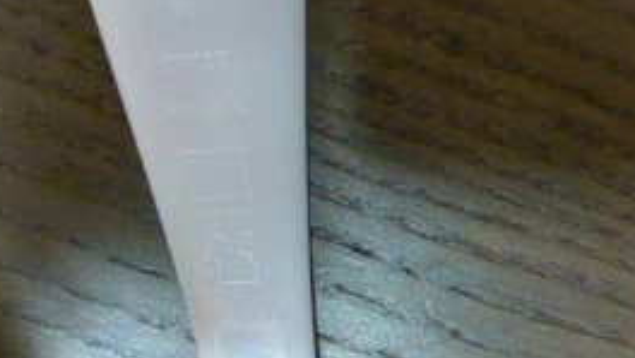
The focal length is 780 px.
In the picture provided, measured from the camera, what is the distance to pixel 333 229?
0.082 meters

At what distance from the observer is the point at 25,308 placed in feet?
0.290

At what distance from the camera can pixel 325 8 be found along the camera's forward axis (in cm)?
7.0

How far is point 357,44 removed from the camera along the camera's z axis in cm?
7.2

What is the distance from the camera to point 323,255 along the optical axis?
3.30 inches

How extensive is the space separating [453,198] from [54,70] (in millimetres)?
41

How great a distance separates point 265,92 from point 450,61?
0.057 feet

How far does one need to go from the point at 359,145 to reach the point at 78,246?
32 millimetres

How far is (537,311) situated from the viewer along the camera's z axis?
3.41 inches

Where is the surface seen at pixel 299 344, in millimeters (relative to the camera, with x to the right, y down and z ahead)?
(-2, 19, 88)

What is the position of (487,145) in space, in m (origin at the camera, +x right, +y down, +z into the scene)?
(0.017, -0.003, 0.077)

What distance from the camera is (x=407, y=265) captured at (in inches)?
3.31

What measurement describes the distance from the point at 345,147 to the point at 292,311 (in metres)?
0.020

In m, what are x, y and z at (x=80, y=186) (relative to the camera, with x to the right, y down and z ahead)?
(-0.024, 0.001, 0.080)

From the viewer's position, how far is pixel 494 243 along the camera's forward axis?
0.082 m

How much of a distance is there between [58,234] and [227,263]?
0.018 m

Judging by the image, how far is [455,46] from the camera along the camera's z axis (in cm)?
7.2
